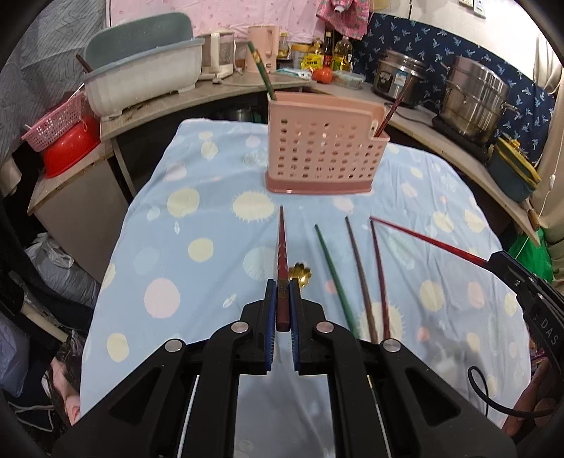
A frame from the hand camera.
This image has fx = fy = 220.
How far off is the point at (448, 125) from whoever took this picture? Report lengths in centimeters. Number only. 61.0
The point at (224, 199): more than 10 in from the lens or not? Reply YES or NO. YES.
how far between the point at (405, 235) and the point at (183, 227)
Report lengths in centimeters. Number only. 33.5
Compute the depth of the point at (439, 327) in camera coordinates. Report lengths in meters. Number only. 0.207
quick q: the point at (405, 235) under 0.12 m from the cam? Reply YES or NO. NO.
